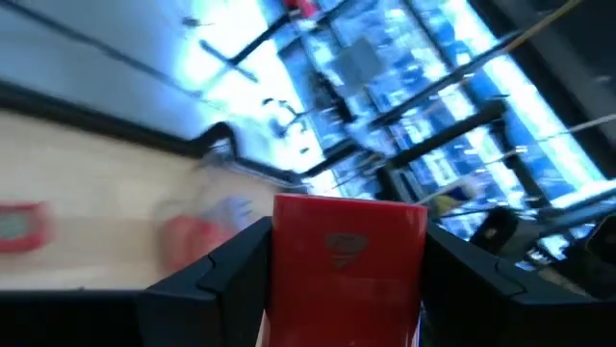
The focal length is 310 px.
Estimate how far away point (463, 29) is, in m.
3.146
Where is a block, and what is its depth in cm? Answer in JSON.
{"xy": [348, 260], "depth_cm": 8.7}
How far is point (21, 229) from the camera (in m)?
0.230
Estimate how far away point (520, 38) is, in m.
2.756
